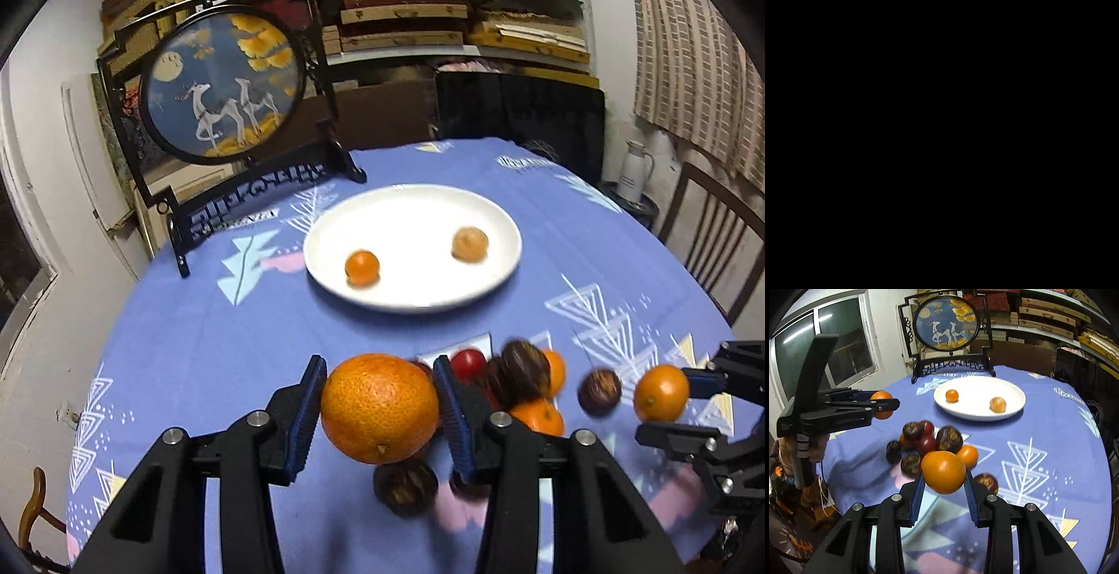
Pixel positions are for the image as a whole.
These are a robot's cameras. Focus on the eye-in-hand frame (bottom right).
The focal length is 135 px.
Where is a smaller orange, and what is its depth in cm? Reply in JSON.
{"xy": [944, 472], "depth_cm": 9.6}
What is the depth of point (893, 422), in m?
0.349
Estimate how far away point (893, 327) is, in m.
1.061
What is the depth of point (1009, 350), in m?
0.947
